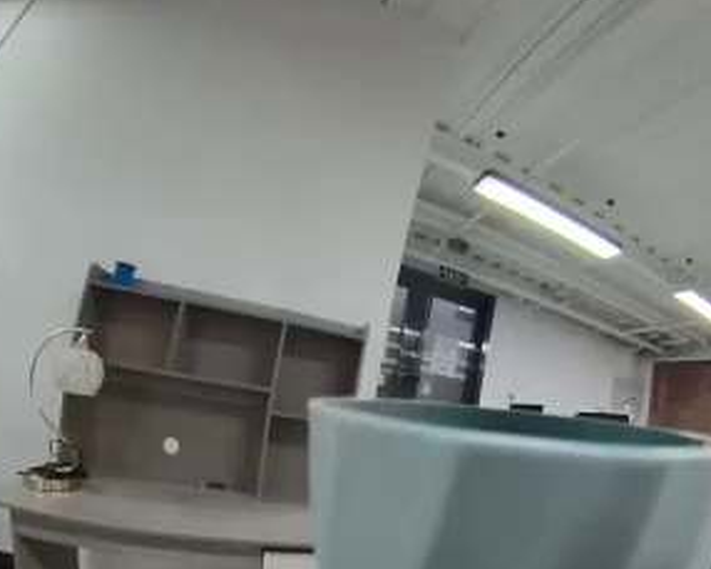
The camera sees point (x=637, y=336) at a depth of 4.14 m.
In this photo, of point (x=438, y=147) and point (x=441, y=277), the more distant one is point (x=441, y=277).
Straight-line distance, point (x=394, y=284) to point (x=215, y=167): 0.76 m.
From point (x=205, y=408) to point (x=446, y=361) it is 3.25 m.
